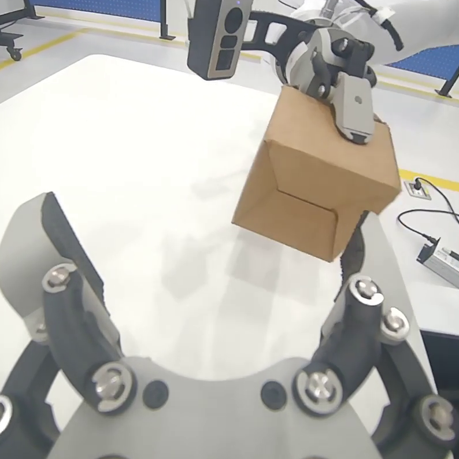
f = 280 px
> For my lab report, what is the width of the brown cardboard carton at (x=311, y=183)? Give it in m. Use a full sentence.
The brown cardboard carton at (x=311, y=183) has a width of 0.079 m.
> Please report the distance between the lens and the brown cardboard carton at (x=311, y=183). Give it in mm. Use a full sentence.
The depth of the brown cardboard carton at (x=311, y=183) is 161 mm.
